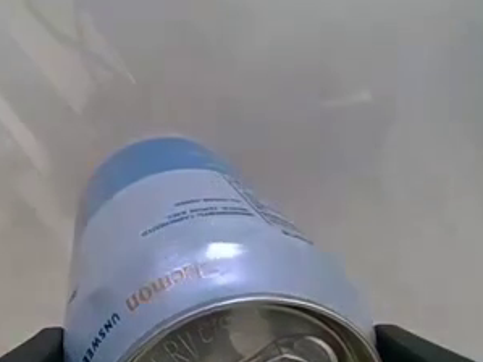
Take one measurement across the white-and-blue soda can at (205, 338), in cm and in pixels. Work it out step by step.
Real size ≈ 5.4 cm
Edge pixels: (64, 348), (370, 327)
Apparent size = √((370 - 64)² + (348 - 327)²) = 307 px
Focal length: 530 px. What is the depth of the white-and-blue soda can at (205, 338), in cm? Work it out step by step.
Distance = focal length × real size / apparent size = 530 × 5.4 / 307 = 9.3 cm
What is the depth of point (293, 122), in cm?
22.2
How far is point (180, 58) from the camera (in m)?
0.21
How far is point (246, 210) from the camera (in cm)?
10.8
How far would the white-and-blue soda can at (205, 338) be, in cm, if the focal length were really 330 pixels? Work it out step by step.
Distance = focal length × real size / apparent size = 330 × 5.4 / 307 = 5.8 cm
